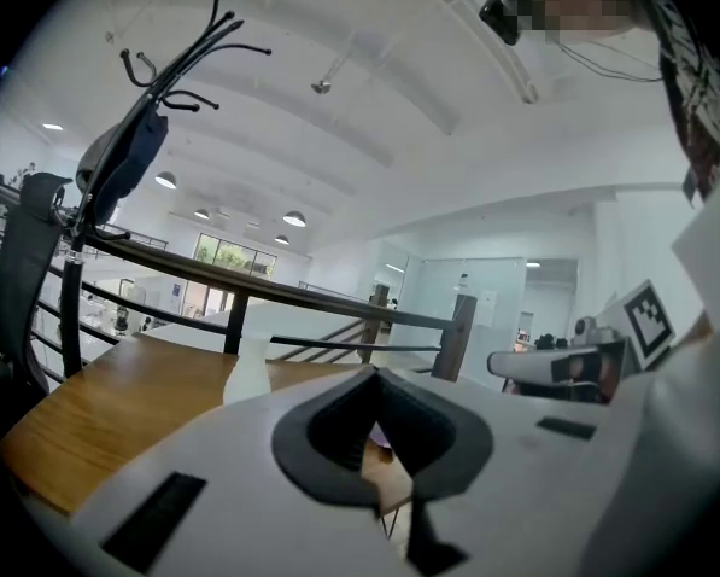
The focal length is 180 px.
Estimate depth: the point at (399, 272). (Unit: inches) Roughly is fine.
I'd say 170 inches.
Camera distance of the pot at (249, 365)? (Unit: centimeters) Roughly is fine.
Somewhere near 31 centimeters.
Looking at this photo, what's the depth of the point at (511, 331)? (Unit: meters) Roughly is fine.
About 2.41 meters from the camera.
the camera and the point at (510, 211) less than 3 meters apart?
yes
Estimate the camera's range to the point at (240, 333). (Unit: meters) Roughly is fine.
Its depth is about 0.66 meters.
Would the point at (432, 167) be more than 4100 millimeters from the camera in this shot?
no
